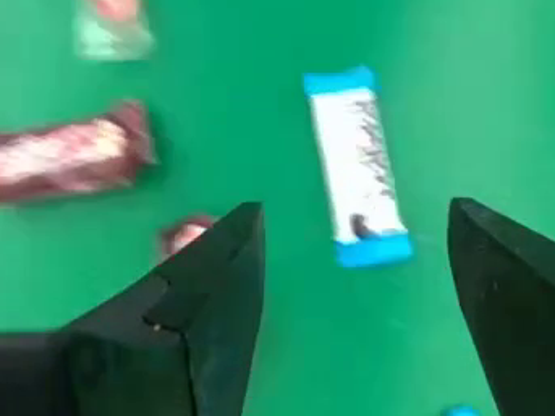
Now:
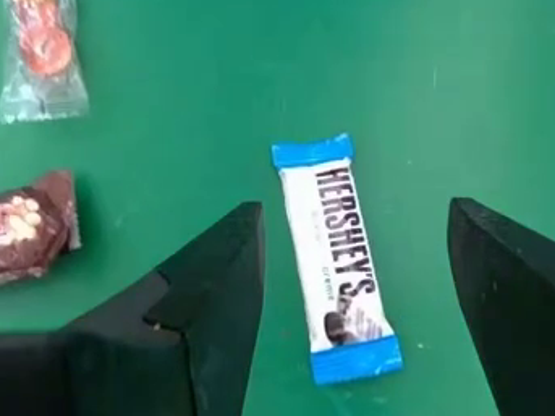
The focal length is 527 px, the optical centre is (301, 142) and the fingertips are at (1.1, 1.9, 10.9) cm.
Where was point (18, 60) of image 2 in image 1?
[90, 4]
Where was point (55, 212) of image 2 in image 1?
[133, 136]
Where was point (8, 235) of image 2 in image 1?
[97, 153]
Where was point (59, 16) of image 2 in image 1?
out of view
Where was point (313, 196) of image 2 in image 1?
[339, 121]
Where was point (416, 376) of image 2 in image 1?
[424, 264]
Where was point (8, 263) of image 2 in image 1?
[101, 174]
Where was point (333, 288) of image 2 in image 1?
[358, 194]
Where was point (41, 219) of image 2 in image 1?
[121, 140]
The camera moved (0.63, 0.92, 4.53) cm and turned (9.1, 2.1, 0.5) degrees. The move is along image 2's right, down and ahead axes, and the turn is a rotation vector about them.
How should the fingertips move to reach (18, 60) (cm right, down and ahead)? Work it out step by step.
Match in image 1: (90, 4)
Lens distortion: small
Without the rotation = (90, 4) rotated by (-9.1, -2.1, -0.5) degrees = (73, 91)
Shift in x = 73 - 18 = 55 px
Pixels from centre = 73 - 301 = -228 px
Depth = (focal length * move right - pixels from centre * move ahead) / shift = (527 * 0.63 - (-228) * 4.53) / 55 = (332.01 - (-1032.84)) / 55 = 1364.85 / 55 = 24.8 cm
Right of the camera = (x - centre x) * depth / focal length = (18 - 301) * 24.8 / 527 = -13.3 cm
Down from the camera = (y - centre y) * depth / focal length = (60 - 142) * 24.8 / 527 = -3.9 cm
Offset = (right, down, depth) - fingertips = (-13.3, -3.9, 24.8) - (1.1, 1.9, 10.9) = (-14.4, -5.8, 13.9) cm
Between the fingers? no
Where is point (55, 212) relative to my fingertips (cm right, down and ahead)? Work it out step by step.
Match in image 1: (133, 136)
Lens distortion: small
Without the rotation = (133, 136) rotated by (-9.1, -2.1, -0.5) degrees = (110, 222)
Shift in x = 110 - 55 = 55 px
Pixels from centre = 110 - 301 = -191 px
Depth = (focal length * move right - pixels from centre * move ahead) / shift = (527 * 0.63 - (-191) * 4.53) / 55 = (332.01 - (-865.23)) / 55 = 1197.24 / 55 = 21.8 cm
Right of the camera = (x - centre x) * depth / focal length = (55 - 301) * 21.8 / 527 = -10.2 cm
Down from the camera = (y - centre y) * depth / focal length = (212 - 142) * 21.8 / 527 = 2.9 cm
Offset = (right, down, depth) - fingertips = (-10.2, 2.9, 21.8) - (1.1, 1.9, 10.9) = (-11.3, 1.0, 10.9) cm
Between the fingers? no
